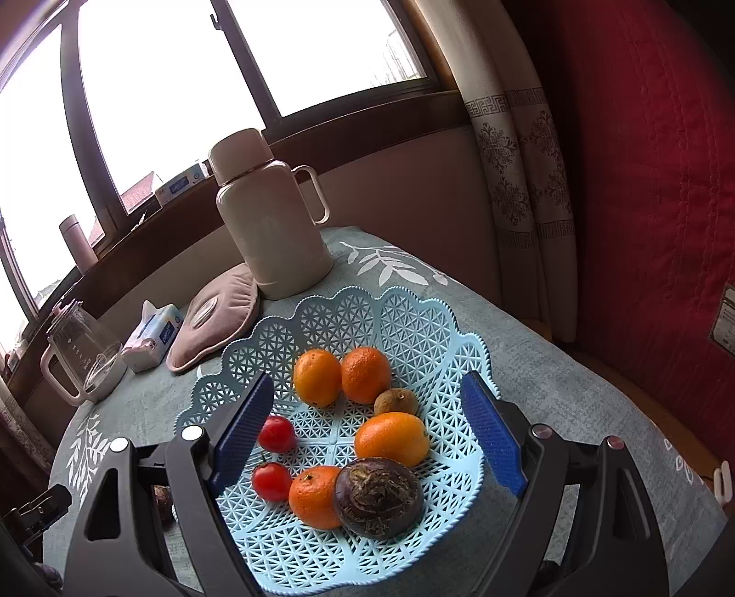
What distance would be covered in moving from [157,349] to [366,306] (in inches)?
15.42

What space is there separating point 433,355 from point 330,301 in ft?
0.324

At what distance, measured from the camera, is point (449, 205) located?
2.495 ft

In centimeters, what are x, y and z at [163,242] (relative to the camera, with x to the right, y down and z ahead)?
(-45.9, -13.4, 51.9)

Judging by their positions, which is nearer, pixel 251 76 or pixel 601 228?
pixel 251 76

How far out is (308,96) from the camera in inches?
24.53

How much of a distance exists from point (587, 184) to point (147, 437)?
3.650 feet

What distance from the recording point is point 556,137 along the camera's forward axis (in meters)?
0.553

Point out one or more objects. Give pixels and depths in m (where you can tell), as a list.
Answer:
- small brown fruit (396, 403): 0.165 m
- basket (353, 554)

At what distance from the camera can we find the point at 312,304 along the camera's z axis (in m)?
0.240

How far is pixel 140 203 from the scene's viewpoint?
1.885 ft

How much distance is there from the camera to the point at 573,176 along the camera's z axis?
618 millimetres

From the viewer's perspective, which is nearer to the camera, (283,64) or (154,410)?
(154,410)

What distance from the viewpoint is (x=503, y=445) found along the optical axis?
7.1 cm

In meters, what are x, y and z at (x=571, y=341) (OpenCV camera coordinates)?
(0.772, 0.150, 0.844)

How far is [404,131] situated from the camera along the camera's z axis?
0.630 meters

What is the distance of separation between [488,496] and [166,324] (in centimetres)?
53.0

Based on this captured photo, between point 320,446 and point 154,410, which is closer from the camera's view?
point 320,446
